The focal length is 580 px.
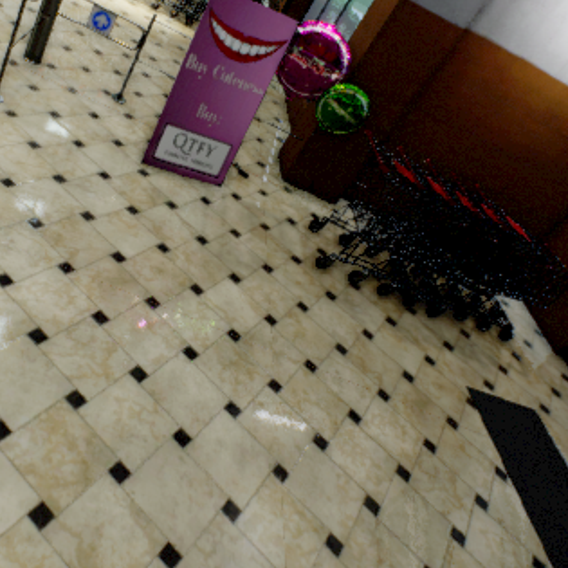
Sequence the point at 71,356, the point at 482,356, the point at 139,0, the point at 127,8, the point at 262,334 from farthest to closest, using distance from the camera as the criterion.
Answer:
1. the point at 139,0
2. the point at 127,8
3. the point at 482,356
4. the point at 262,334
5. the point at 71,356

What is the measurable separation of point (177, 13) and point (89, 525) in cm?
801

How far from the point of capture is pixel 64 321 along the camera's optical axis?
3.39m

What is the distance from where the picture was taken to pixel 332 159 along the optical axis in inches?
246

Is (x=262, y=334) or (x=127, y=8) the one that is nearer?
(x=262, y=334)

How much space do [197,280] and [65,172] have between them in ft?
4.57

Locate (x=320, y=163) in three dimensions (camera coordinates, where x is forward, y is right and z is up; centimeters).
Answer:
(627, 37, 134)

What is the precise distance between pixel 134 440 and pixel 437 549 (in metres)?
1.94

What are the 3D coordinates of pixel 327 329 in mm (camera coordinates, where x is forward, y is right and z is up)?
(4830, 314, -325)

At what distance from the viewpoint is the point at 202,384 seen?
3676 mm

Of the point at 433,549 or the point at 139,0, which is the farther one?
the point at 139,0

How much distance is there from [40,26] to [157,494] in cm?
447

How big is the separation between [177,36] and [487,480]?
6.89 metres

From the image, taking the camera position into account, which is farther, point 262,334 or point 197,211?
point 197,211

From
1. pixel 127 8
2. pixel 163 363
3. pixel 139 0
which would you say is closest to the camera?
pixel 163 363

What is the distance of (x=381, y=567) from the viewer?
3.52 meters

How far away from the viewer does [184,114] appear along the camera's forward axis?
497 cm

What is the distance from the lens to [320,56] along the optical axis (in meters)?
5.13

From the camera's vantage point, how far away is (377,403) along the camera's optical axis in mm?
4513

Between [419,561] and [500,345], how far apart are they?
3.06 m

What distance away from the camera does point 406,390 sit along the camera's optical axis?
4824 mm

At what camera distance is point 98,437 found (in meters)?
3.03

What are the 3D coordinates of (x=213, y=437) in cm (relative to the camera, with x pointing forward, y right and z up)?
(345, -43, -85)
